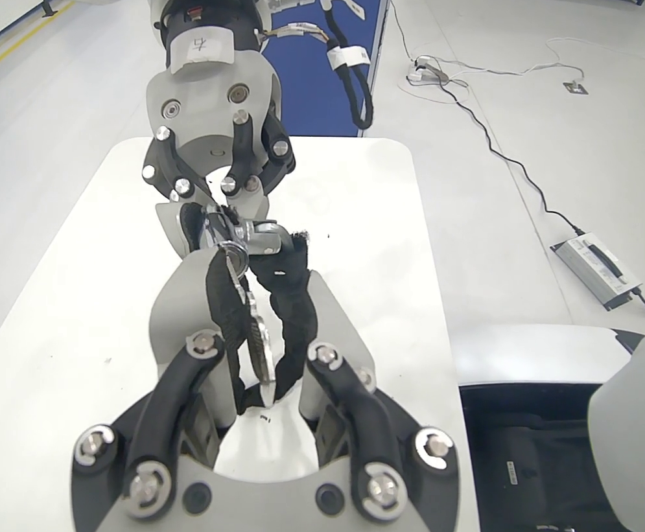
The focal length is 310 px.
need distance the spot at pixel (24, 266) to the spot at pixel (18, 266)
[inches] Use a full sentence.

Going straight from the spot at pixel (24, 266) to the spot at pixel (18, 266) covers 1.2 inches.

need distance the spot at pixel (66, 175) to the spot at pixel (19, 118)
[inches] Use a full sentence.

Going straight from the spot at pixel (66, 175) to the spot at pixel (19, 118) covers 35.2 inches.

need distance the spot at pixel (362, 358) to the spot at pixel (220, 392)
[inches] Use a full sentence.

Going straight from the spot at pixel (362, 358) to the spot at pixel (220, 392) covers 1.6 inches.

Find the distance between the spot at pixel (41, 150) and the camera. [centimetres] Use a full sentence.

From the viewpoint of this photo, the spot at pixel (41, 150) is 153.2 centimetres away.

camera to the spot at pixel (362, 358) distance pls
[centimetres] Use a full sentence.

The distance between the lens and the spot at pixel (362, 358) is 9.2 centimetres.

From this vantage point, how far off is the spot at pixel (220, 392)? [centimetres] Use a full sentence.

Along the camera's viewing axis, the spot at pixel (220, 392) is 8.0 centimetres out.

